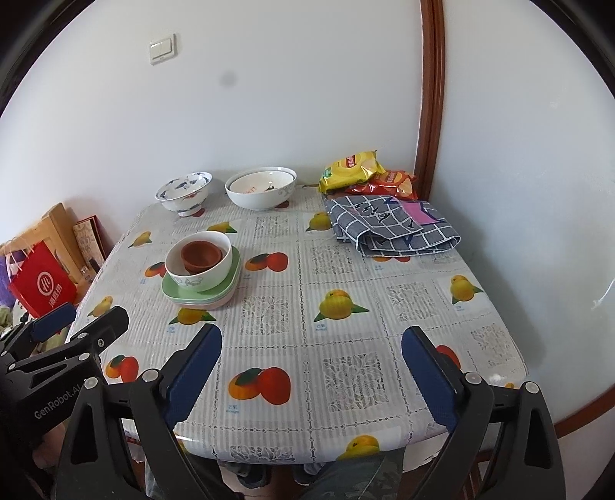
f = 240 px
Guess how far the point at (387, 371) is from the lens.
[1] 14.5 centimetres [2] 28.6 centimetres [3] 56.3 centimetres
[2]

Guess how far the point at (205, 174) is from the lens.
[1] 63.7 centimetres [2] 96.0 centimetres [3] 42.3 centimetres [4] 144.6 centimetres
[1]

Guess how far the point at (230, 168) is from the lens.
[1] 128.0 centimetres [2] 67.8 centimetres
[2]

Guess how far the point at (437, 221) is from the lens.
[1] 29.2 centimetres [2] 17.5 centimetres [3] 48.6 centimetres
[3]

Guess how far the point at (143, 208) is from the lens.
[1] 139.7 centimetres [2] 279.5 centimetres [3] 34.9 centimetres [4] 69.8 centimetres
[4]

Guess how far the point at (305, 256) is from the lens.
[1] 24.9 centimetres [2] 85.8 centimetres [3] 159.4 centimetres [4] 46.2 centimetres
[4]

